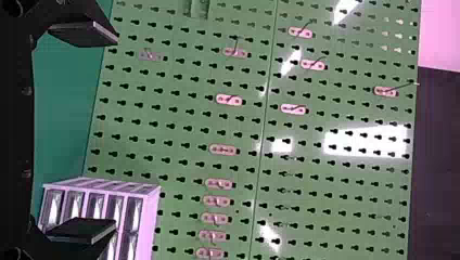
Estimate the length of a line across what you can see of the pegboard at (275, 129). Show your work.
Physical size ≈ 99.2 cm
Opposite edges: (91, 129), (412, 129)
Size in pixels = 412 − 91 = 321 px
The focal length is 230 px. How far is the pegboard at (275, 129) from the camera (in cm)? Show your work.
Distance = focal length × physical size / size in pixels = 230 × 99.2 / 321 = 71.1 cm
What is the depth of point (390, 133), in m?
0.745
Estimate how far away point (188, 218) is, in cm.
67.2
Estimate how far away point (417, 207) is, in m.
0.804
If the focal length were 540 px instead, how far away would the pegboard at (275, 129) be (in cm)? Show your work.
Distance = focal length × physical size / size in pixels = 540 × 99.2 / 321 = 166.9 cm
